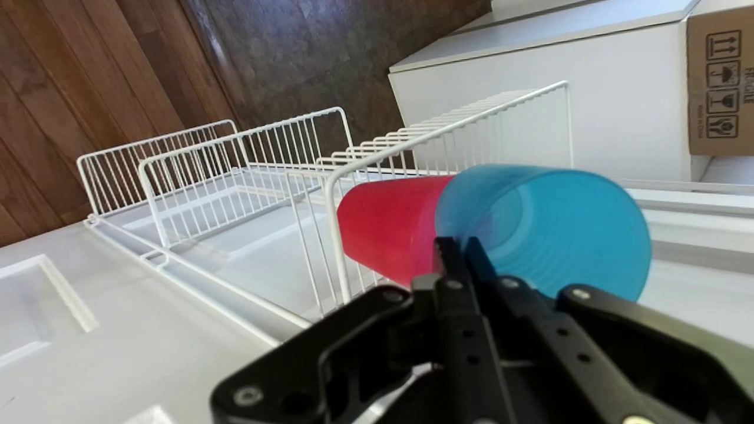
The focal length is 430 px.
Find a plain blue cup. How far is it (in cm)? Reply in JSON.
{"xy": [556, 221], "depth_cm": 19.3}
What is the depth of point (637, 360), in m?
0.105
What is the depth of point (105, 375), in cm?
34.5
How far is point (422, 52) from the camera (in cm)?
138.4
